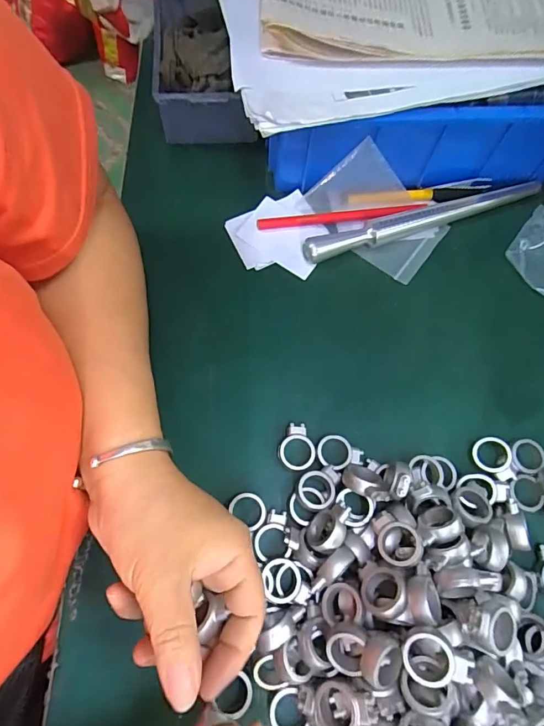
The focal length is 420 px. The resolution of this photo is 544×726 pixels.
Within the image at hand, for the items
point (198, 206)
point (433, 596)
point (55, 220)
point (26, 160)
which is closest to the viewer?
point (26, 160)

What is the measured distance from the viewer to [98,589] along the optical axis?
27.1 centimetres

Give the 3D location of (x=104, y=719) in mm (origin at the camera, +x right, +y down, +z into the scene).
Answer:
(-100, 213, 247)

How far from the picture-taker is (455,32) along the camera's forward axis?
1.085 ft

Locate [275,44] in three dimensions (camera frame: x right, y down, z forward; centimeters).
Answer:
(0.2, -24.4, 32.8)

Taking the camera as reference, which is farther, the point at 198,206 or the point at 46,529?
the point at 198,206

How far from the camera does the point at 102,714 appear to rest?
248 mm

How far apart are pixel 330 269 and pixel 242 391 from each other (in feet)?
0.450

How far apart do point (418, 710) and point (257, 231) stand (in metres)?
0.349

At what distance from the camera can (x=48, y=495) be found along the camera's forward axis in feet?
0.680

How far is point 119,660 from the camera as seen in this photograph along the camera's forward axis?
0.846 ft

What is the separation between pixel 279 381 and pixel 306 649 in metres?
0.178

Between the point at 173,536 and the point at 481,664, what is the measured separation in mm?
186

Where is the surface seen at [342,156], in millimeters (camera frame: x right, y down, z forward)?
(59, -172, 357)

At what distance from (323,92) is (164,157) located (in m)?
0.187

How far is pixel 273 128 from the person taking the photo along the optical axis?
0.313m

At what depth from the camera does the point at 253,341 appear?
1.137 feet

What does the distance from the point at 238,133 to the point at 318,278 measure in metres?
0.166

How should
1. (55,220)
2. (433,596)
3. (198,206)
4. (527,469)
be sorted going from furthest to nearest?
(198,206)
(527,469)
(433,596)
(55,220)

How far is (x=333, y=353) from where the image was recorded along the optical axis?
0.350 m

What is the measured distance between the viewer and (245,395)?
32.9 centimetres

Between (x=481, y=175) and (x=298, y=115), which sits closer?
(x=298, y=115)
